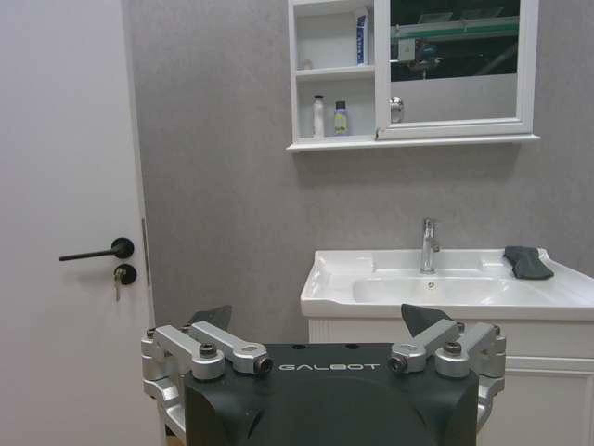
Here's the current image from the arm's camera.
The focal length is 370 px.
the camera and the dark towel at (526, 263) less than 2 m apart?

yes

Depth estimate for the small yellow-green bottle at (341, 119), please. (Unit: meters) Tell me briefly.

The depth is 1.24 m.

How far is the white bottle at (318, 117) from me, looking through this camera? (Unit: meters) Tell me briefly.

1.26 m or so.

distance from the blue-and-white tube at (362, 35) to the dark towel at (526, 263)? (Unit: meters) Tell me briefly.

Roughly 0.93 m in a straight line.

How far is the blue-and-white tube at (362, 35) from where the picture was taken? (Unit: meters) Tell me briefly.

It's 1.23 m away.

Is it the case that the white washbasin at (333, 278) is closer to the camera than the spot at (0, 132)?

no

If I'm looking through this camera, how far away is the spot at (251, 153)? (Unit: meters) Tell me briefly.

About 1.37 m from the camera.

Tell me the distance from the viewpoint to the spot at (277, 276). (Unit: meters) Tell me briefly.

1.42 m.

